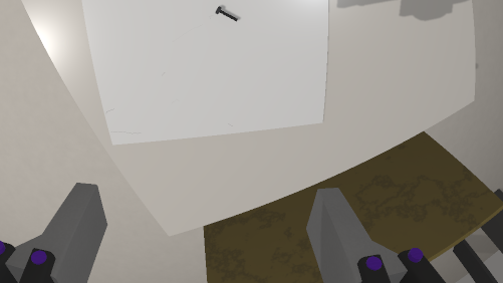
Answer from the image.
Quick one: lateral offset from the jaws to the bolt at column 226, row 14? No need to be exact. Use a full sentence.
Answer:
In the left-right direction, the bolt at column 226, row 14 is displaced from the claw by 2 centimetres to the right.
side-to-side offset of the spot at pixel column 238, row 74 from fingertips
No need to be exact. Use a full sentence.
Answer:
The arm's lateral step to align the jaws with the spot at pixel column 238, row 74 is 4 centimetres to the right.
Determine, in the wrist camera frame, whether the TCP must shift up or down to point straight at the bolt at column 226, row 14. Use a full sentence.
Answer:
In this camera frame, the fingers aim at the bolt at column 226, row 14 once they move up.
